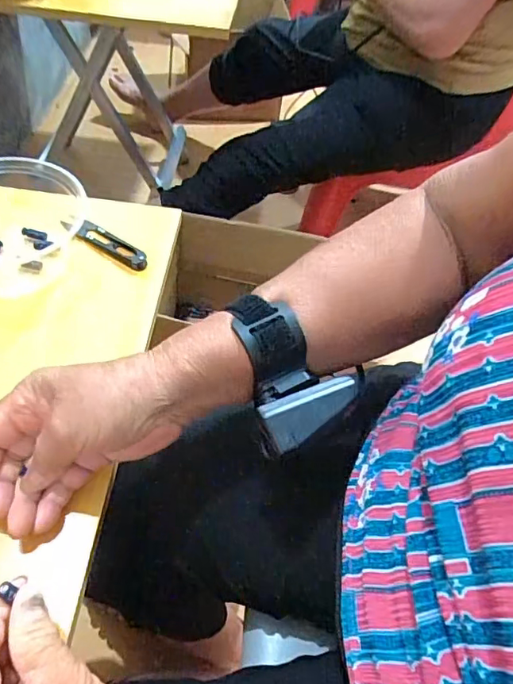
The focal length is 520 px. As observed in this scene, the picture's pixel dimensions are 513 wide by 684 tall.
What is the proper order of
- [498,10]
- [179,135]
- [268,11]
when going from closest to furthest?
1. [498,10]
2. [179,135]
3. [268,11]

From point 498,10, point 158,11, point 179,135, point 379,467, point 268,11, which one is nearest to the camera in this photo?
point 379,467

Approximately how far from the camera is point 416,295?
32.2 centimetres

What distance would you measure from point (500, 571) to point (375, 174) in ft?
3.208

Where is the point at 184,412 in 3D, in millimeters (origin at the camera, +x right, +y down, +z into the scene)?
(-44, 42, 302)

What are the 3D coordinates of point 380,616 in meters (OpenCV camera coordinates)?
(0.061, 0.139, 0.262)

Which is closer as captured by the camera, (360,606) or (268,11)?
(360,606)

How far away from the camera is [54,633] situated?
0.757ft

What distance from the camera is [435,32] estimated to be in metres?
0.836

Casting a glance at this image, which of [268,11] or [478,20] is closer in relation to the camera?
[478,20]

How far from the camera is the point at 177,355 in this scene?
29.1 cm

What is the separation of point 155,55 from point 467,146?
0.967 metres

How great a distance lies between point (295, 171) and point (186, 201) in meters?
0.221

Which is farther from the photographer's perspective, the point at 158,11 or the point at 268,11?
the point at 268,11

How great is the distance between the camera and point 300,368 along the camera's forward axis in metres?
0.315

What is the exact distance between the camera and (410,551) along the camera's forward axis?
258mm

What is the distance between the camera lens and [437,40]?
0.848 meters

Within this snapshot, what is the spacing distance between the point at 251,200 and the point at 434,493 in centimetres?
92.3

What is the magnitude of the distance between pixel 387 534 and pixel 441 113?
2.922 ft

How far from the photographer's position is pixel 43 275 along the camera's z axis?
0.440 meters

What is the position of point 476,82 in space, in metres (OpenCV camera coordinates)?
(0.353, -0.424, 0.926)

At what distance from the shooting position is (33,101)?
139.8cm

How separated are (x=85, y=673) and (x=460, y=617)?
165mm
